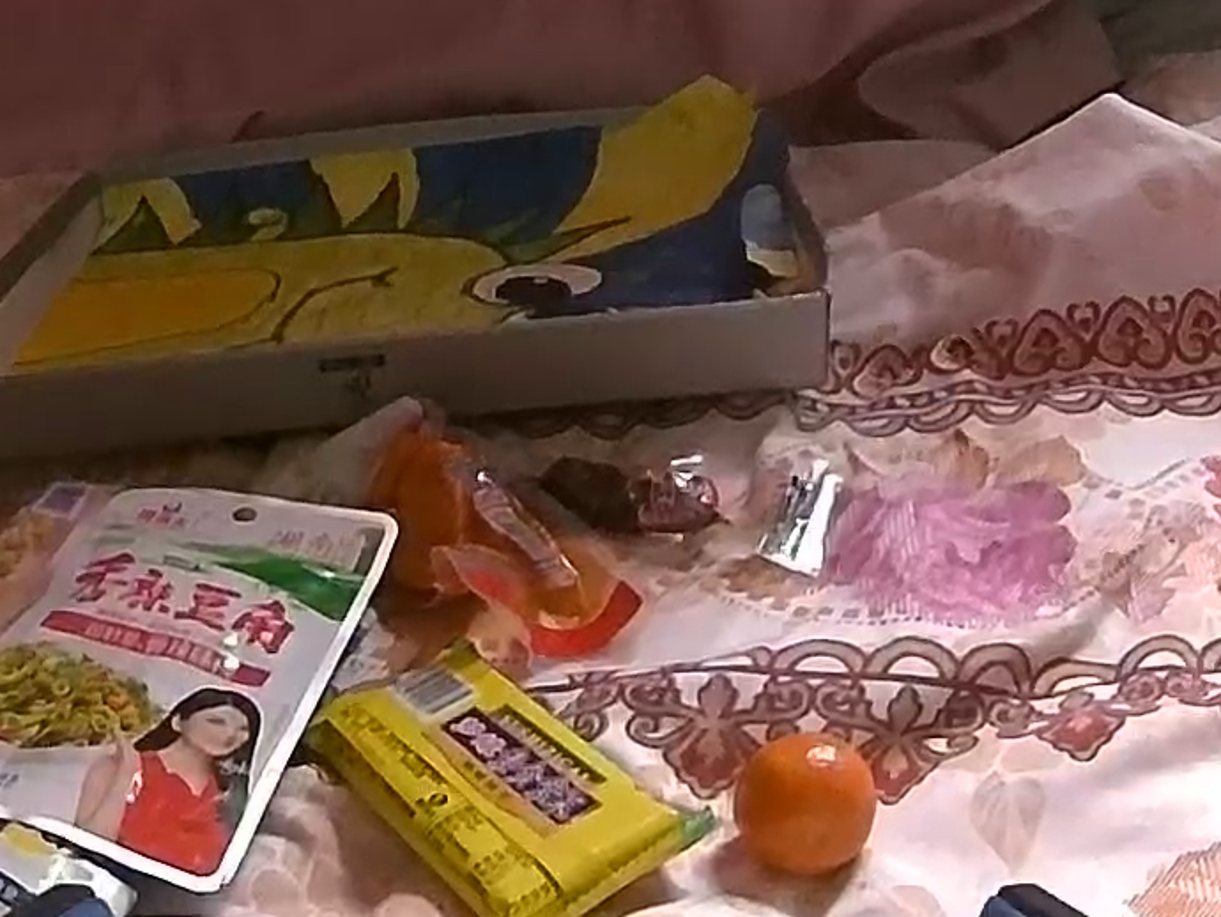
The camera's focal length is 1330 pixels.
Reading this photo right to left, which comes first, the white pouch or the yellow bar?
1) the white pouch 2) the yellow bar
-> 2
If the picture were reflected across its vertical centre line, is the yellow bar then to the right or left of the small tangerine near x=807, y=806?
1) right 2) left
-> 1
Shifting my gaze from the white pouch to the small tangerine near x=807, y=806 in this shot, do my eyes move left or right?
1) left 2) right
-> 2
